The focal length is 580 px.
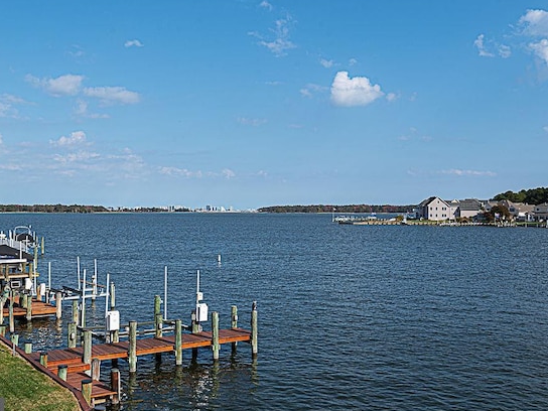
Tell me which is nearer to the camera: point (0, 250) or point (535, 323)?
point (535, 323)

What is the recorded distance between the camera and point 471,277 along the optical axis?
66.5 meters

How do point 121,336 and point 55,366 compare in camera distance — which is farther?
point 121,336

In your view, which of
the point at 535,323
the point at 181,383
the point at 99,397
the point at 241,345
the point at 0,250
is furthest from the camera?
the point at 0,250

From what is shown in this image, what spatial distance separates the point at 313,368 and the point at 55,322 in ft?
64.5

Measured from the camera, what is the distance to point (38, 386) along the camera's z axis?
20.7 metres

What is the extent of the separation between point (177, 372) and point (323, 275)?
39.8 m

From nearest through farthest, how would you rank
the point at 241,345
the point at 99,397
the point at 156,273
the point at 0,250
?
1. the point at 99,397
2. the point at 241,345
3. the point at 0,250
4. the point at 156,273

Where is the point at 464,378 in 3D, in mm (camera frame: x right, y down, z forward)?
(9461, 8576, 28934)

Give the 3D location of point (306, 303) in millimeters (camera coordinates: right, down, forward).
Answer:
(2719, 8195, 48209)

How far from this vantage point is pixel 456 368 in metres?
30.5

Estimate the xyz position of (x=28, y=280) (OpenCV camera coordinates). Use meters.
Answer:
(-20.10, 6.16, 46.71)

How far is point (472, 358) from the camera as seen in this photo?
32483 millimetres

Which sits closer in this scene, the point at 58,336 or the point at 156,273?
the point at 58,336

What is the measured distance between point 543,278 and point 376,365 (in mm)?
43710

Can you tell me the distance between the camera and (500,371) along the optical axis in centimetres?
3016

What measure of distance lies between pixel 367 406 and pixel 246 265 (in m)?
52.4

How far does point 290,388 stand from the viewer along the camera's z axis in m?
27.2

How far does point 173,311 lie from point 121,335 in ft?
43.9

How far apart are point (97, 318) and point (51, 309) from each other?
333cm

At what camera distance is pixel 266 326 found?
39.4 m

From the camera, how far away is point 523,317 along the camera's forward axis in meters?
43.7

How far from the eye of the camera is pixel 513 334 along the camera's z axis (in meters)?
38.1
